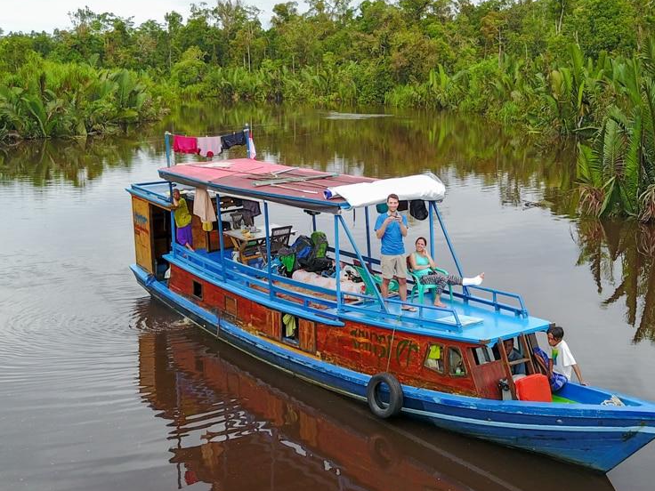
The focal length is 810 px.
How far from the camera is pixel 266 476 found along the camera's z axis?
28.4ft

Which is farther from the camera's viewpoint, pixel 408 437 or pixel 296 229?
pixel 296 229

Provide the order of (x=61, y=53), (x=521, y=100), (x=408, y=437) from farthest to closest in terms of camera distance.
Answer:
(x=61, y=53)
(x=521, y=100)
(x=408, y=437)

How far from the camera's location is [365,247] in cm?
1691

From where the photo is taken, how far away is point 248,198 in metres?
11.1

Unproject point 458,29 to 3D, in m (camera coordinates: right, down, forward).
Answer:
(10.53, -17.32, 64.26)

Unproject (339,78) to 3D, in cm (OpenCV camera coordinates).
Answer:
(97, -1351, 6529)

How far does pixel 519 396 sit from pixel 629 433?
49.6 inches

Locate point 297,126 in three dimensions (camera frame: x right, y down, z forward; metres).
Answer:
(-1.67, -6.69, 45.53)

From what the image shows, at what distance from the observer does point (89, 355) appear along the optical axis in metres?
12.1

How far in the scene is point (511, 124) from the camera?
40968 millimetres

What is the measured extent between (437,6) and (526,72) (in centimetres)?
2851

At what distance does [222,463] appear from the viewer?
894 cm

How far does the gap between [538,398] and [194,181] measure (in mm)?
6052

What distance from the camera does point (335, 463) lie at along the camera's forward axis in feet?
29.2

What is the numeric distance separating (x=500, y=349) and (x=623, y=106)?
13.6 meters

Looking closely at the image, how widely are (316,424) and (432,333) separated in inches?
78.8

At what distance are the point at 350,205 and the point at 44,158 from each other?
86.5ft

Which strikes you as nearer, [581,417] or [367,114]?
[581,417]

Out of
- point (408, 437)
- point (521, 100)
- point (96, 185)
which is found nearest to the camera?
point (408, 437)

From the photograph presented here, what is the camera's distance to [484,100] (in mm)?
46838

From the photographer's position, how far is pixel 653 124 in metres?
16.3

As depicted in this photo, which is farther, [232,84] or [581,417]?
[232,84]
